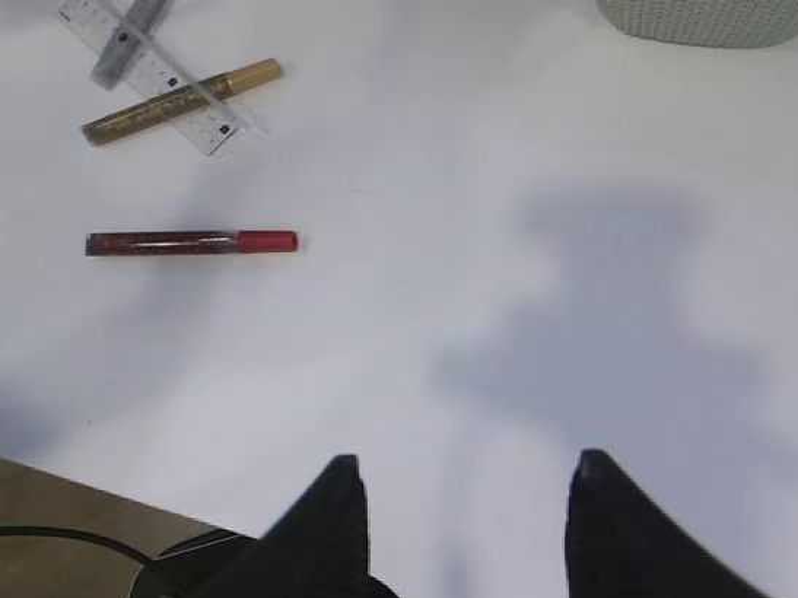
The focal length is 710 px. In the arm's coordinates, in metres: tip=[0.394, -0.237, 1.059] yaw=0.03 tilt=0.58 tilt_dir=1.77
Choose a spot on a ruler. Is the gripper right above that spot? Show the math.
Ruler: at (219, 123)
Where the gripper would land: (507, 442)
Error right in the picture: about -0.176 m
Error up in the picture: about 0.195 m
Picture right, in the arm's axes = (cos(yaw), sin(yaw)) = (cos(0.03), sin(0.03)) = (1.000, 0.030)
Picture up, in the arm's axes = (-sin(yaw), cos(yaw)) = (-0.030, 1.000)
Move = error right * picture right + error up * picture up = -0.176 * (1.000, 0.030) + 0.195 * (-0.030, 1.000) = (-0.182, 0.190) m
Target = tip + move = (0.394, -0.237) + (-0.182, 0.190) = (0.212, -0.047) m
Distance to move = sqrt((-0.182)^2 + 0.190^2) = 0.263 m
Lined up (within 0.02 m)? 0.263 >= 0.02, so no
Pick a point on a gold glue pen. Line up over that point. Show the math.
Gold glue pen: at (183, 101)
Where the gripper would land: (507, 442)
Error right in the picture: about -0.202 m
Error up in the picture: about 0.213 m
Picture right, in the arm's axes = (cos(yaw), sin(yaw)) = (cos(0.03), sin(0.03)) = (1.000, 0.030)
Picture up, in the arm's axes = (-sin(yaw), cos(yaw)) = (-0.030, 1.000)
Move = error right * picture right + error up * picture up = -0.202 * (1.000, 0.030) + 0.213 * (-0.030, 1.000) = (-0.208, 0.207) m
Target = tip + move = (0.394, -0.237) + (-0.208, 0.207) = (0.186, -0.030) m
Distance to move = sqrt((-0.208)^2 + 0.207^2) = 0.293 m
Lined up to begin with (within 0.02 m)? 0.293 >= 0.02, so no
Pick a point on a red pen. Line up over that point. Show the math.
Red pen: at (161, 241)
Where the gripper would land: (507, 442)
Error right in the picture: about -0.207 m
Error up in the picture: about 0.120 m
Picture right, in the arm's axes = (cos(yaw), sin(yaw)) = (cos(0.03), sin(0.03)) = (1.000, 0.030)
Picture up, in the arm's axes = (-sin(yaw), cos(yaw)) = (-0.030, 1.000)
Move = error right * picture right + error up * picture up = -0.207 * (1.000, 0.030) + 0.120 * (-0.030, 1.000) = (-0.211, 0.114) m
Target = tip + move = (0.394, -0.237) + (-0.211, 0.114) = (0.183, -0.123) m
Distance to move = sqrt((-0.211)^2 + 0.114^2) = 0.240 m
Lined up to begin with (within 0.02 m)? 0.240 >= 0.02, so no
